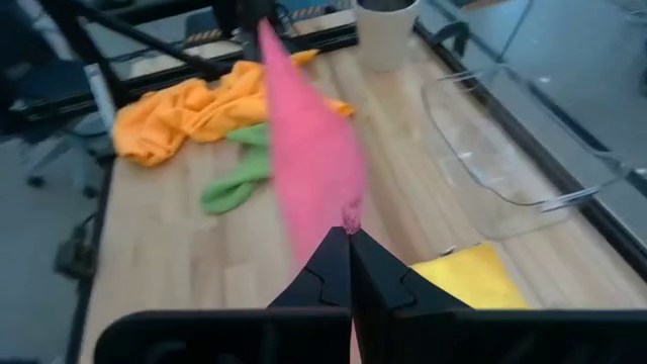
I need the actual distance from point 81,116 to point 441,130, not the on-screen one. The distance is about 77.9 centimetres.
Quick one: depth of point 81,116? 73.7 centimetres, roughly.
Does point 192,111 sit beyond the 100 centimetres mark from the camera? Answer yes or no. No
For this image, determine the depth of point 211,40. About 84.1 centimetres.
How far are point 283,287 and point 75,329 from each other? Estimated: 29.0 centimetres.
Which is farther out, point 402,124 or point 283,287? I think point 402,124.
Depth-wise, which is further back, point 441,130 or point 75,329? Point 441,130, it's more distant.
